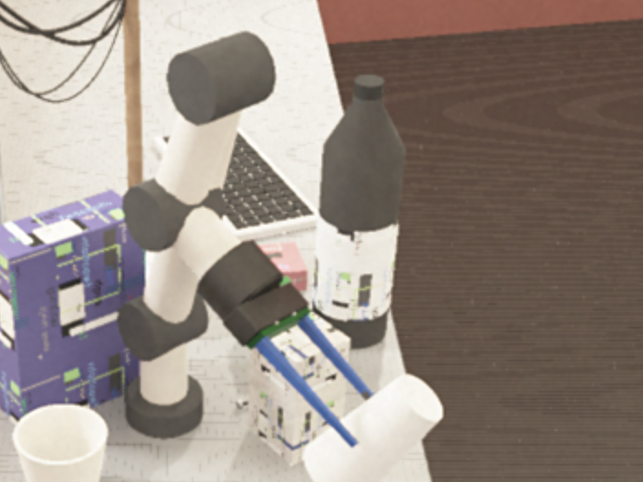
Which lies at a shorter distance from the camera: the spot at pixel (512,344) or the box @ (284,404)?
the box @ (284,404)

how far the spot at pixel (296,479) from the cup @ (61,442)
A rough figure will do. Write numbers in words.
twenty-four centimetres

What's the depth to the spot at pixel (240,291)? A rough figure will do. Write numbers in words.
one hundred fourteen centimetres

